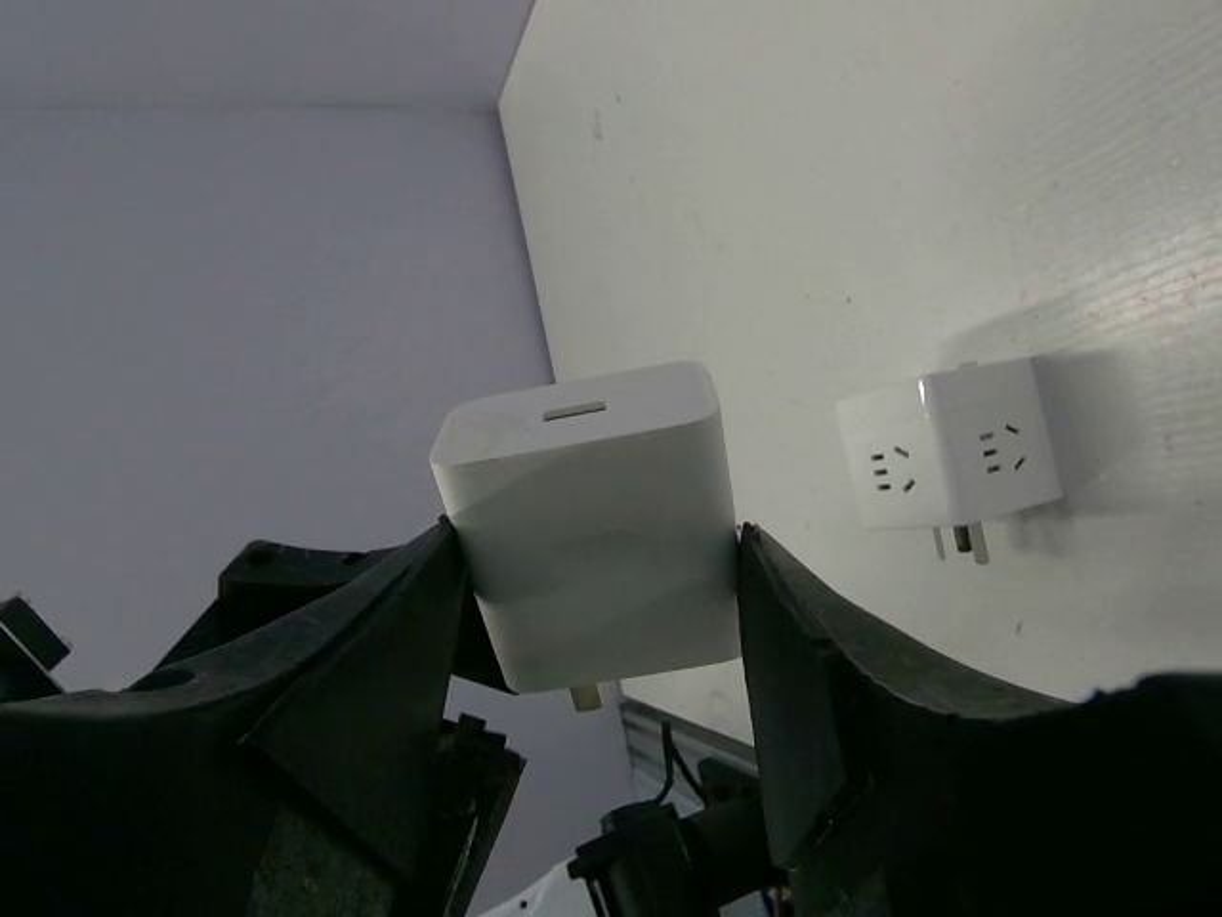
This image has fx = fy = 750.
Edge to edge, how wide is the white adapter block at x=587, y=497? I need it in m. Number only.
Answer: 0.050
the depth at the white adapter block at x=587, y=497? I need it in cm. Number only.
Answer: 13.5
